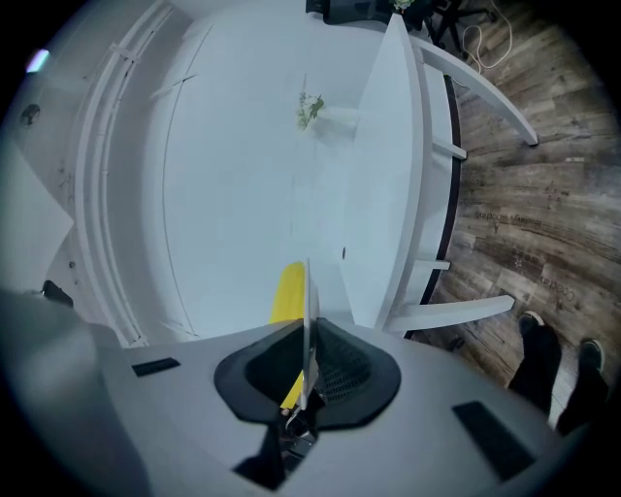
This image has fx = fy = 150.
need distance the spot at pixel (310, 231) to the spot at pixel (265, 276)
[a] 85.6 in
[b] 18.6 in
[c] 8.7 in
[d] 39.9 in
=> b
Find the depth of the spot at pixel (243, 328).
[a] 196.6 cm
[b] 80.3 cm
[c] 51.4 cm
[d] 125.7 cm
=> d
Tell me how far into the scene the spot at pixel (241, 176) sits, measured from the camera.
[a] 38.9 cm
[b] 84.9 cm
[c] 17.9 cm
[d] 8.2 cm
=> b
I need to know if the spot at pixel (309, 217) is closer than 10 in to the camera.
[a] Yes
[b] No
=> b
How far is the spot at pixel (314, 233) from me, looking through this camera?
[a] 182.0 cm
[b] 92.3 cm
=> b
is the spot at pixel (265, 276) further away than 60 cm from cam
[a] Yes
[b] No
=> a
